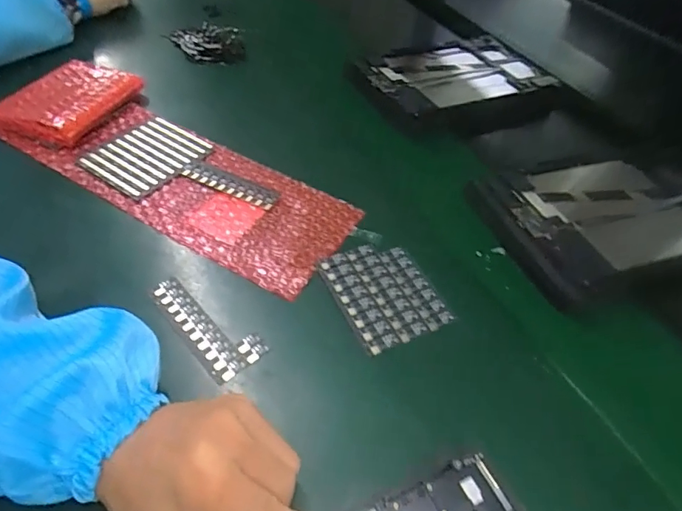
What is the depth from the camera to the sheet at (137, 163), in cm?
48.5
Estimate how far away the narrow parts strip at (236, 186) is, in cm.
46.2
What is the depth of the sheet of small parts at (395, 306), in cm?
38.3
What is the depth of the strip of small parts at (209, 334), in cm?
35.3
